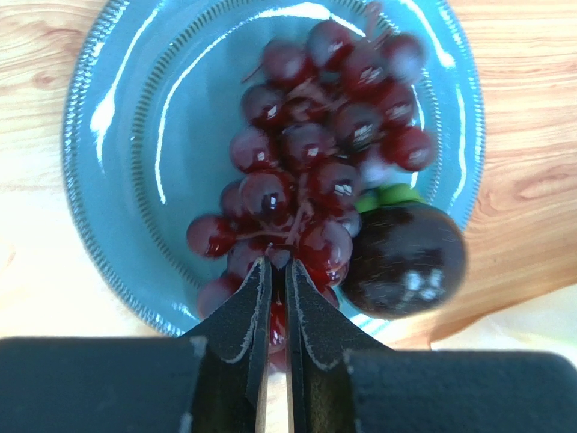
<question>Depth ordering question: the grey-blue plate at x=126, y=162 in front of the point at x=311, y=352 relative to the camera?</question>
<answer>no</answer>
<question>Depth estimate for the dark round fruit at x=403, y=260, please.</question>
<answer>174 millimetres</answer>
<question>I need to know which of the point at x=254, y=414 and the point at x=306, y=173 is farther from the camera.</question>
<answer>the point at x=306, y=173</answer>
